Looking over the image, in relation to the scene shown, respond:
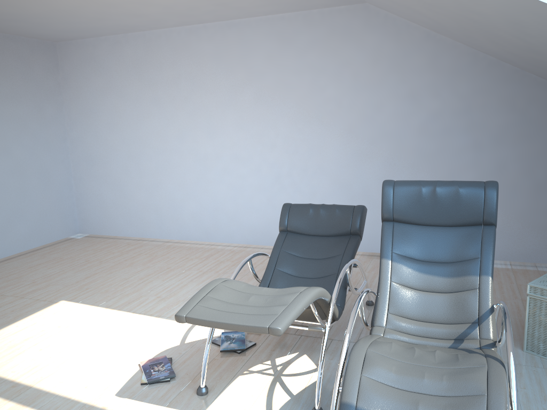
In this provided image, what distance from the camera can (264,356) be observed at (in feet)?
11.4

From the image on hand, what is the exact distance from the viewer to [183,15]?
5.54 meters

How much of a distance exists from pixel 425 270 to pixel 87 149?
571 centimetres

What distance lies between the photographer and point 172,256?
614 centimetres

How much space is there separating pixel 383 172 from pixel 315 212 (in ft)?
5.96

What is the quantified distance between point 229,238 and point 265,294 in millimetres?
3723

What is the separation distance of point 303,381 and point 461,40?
3716 mm

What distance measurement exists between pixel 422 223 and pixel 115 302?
3041 mm

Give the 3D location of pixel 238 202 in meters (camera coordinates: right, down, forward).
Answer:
(-0.47, -0.03, 6.36)

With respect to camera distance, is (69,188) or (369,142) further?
(69,188)

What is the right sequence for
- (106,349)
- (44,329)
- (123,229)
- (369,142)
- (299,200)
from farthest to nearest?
(123,229) > (299,200) > (369,142) > (44,329) > (106,349)

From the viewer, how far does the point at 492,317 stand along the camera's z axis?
9.01ft

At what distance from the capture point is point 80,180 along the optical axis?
7280 millimetres

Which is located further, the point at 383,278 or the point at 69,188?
the point at 69,188

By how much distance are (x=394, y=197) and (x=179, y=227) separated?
13.7ft

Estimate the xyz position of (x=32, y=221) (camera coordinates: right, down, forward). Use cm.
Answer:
(-339, 23, 666)

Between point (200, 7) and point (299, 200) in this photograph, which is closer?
point (200, 7)

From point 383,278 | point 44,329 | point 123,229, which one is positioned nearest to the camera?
point 383,278

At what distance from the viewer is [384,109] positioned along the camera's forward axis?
17.9 ft

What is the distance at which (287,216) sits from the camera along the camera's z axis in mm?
4149

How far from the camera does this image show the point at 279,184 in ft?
20.0

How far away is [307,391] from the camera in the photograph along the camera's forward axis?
300 cm

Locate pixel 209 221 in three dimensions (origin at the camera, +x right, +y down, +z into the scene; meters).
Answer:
(-0.89, 0.23, 6.58)
